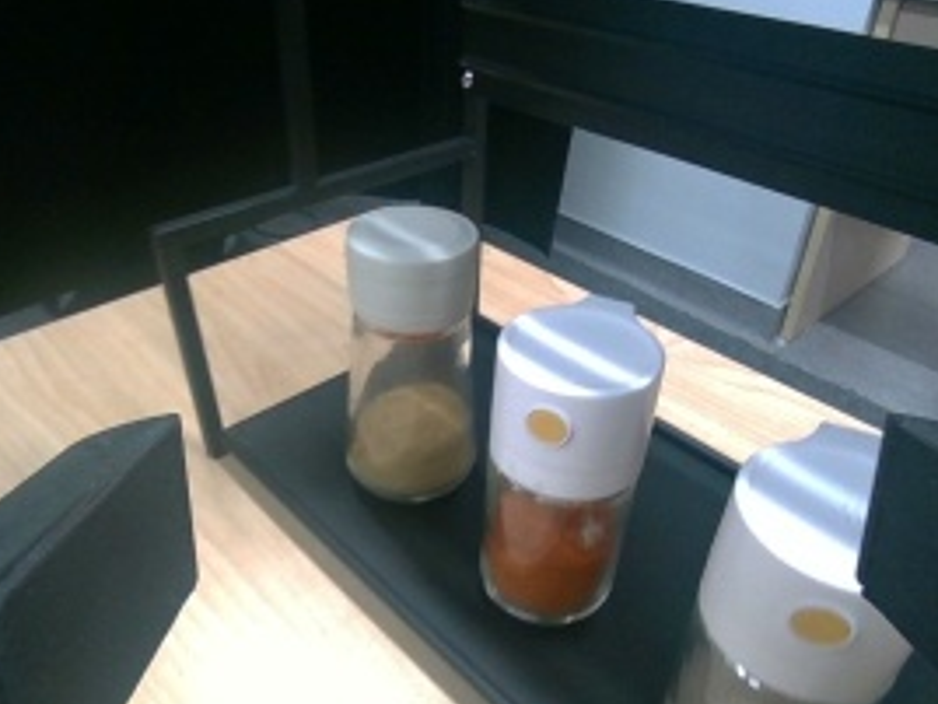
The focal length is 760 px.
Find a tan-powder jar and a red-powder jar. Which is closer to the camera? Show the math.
Tan-powder jar: at (411, 348), depth ≈ 35.1 cm
Red-powder jar: at (561, 467), depth ≈ 27.8 cm
Depths: 27.8 < 35.1
Closer to the camera: red-powder jar
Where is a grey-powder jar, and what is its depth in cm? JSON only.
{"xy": [778, 646], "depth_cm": 21.4}
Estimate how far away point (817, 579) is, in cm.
19.8
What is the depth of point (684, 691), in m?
0.258
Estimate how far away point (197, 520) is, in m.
0.400
